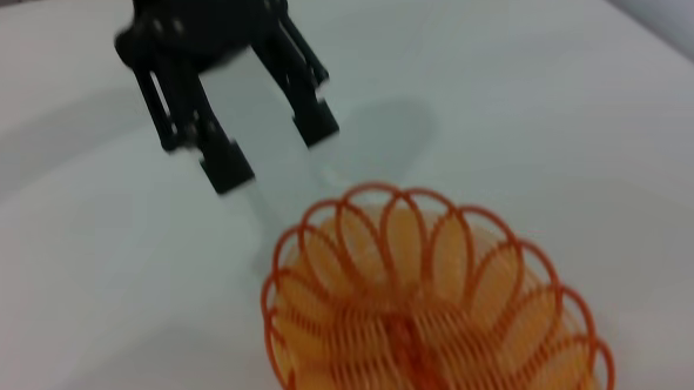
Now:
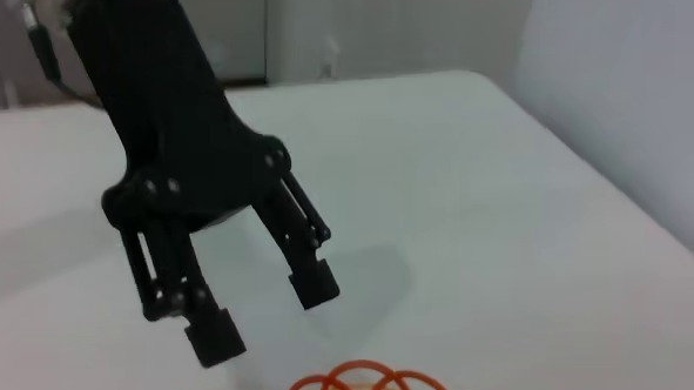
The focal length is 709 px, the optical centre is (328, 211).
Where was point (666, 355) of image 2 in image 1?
[677, 170]
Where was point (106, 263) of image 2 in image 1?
[134, 132]
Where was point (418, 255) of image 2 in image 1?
[432, 101]
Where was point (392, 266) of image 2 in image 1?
[407, 113]
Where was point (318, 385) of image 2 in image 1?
[332, 209]
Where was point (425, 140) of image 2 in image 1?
out of view
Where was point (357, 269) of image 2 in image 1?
[372, 119]
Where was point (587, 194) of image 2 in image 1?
[604, 29]
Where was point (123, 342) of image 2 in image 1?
[157, 198]
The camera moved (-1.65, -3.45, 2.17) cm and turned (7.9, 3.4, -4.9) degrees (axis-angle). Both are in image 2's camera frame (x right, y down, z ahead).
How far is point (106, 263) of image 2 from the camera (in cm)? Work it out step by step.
Same point in image 1: (134, 132)
Lens distortion: small
Corrected for the turn = (134, 132) rotated by (-7.9, -3.4, 4.9) degrees = (93, 211)
Shift in y = 211 - 263 = -52 px
Pixels from centre = 211 - 211 = 0 px
Depth = (focal length · move down - pixels from centre · move ahead) / shift = (709 · (-3.45) - 0 · 2.17) / (-52) = (-2446.05 - 0) / (-52) = -2446.05 / (-52) = 47.0 cm
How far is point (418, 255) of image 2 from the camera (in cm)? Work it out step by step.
Same point in image 1: (432, 101)
Lens distortion: small
Corrected for the turn = (432, 101) rotated by (-7.9, -3.4, 4.9) degrees = (393, 207)
Shift in y = 207 - 255 = -48 px
Pixels from centre = 207 - 211 = -4 px
Depth = (focal length · move down - pixels from centre · move ahead) / shift = (709 · (-3.45) - (-4) · 2.17) / (-48) = (-2446.05 - (-8.68)) / (-48) = -2437.37 / (-48) = 50.8 cm
